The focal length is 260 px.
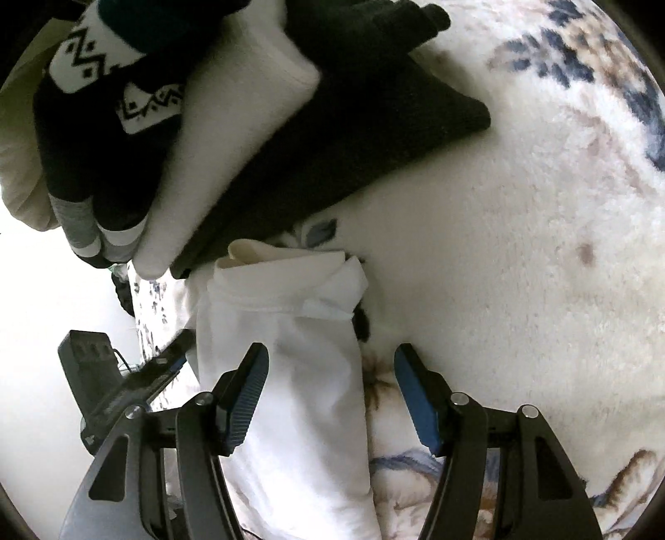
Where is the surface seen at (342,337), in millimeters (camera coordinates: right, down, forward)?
(5, 29, 131)

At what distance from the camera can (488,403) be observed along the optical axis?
3.76 inches

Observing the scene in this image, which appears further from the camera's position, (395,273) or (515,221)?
(395,273)

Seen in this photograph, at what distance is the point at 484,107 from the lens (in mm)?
80

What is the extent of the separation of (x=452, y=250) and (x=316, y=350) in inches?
3.24

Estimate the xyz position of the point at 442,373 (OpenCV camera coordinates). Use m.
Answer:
(0.052, 0.044, 0.110)

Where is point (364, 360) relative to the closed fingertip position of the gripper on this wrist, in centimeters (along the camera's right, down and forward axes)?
(1.6, 0.7, 0.7)

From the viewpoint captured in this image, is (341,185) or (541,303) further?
(341,185)

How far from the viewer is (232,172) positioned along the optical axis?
127 mm

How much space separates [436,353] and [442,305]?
0.023m

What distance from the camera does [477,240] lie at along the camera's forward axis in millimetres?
95

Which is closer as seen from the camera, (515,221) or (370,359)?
(515,221)

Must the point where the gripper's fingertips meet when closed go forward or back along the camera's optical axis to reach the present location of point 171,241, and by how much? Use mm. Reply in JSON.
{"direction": "forward", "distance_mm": 55}

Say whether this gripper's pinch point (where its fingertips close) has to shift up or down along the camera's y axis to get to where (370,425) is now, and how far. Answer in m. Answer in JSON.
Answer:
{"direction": "down", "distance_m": 0.051}

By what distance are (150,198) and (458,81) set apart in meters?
0.196

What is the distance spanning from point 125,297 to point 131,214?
1.658 metres

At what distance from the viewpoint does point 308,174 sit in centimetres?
12.5

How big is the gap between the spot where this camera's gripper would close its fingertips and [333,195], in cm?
8.2

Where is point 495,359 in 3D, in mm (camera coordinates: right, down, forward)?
(72, 34, 93)

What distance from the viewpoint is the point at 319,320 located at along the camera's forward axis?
0.130 m

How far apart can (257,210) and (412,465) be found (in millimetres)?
187

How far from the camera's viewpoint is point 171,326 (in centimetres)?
33.6

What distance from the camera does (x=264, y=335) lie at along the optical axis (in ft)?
0.455

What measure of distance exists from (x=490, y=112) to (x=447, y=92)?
0.075ft

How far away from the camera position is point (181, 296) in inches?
11.63
